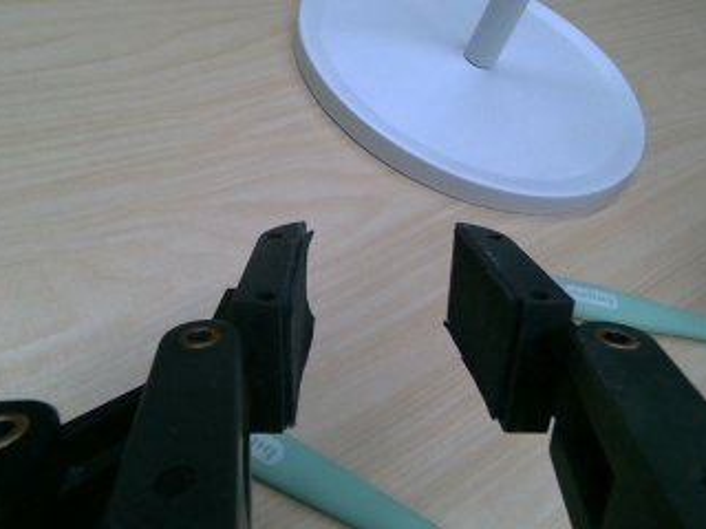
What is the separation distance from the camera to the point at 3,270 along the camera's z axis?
15.1cm

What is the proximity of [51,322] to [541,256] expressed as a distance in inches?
7.60

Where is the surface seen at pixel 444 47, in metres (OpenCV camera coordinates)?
(0.052, -0.123, 0.270)

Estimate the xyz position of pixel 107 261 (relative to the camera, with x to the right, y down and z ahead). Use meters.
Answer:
(-0.084, -0.001, 0.161)

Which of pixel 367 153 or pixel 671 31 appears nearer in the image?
pixel 367 153

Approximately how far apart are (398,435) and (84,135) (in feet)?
0.541

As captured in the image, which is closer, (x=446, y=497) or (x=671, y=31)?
(x=446, y=497)

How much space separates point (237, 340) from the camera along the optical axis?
7.3 cm

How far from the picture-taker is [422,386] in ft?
0.546

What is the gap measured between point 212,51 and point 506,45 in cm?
17.5

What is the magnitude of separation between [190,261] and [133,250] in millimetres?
20

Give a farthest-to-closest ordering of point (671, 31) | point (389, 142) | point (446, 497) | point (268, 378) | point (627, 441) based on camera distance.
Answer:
1. point (671, 31)
2. point (389, 142)
3. point (446, 497)
4. point (268, 378)
5. point (627, 441)

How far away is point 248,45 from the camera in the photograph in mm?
245

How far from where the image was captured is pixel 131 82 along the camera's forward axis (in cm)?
21.0

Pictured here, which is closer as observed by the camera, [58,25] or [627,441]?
[627,441]

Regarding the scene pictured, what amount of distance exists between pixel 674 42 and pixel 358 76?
12.46 inches

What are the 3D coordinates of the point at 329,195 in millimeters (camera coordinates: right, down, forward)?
(-10, -30, 203)

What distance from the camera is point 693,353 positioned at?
209 millimetres

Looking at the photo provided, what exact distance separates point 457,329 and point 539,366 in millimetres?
28

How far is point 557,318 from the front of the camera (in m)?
0.078

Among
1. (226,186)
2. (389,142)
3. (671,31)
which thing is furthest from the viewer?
(671,31)

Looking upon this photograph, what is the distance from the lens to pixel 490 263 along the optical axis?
0.296ft

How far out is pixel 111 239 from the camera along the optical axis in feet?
0.545
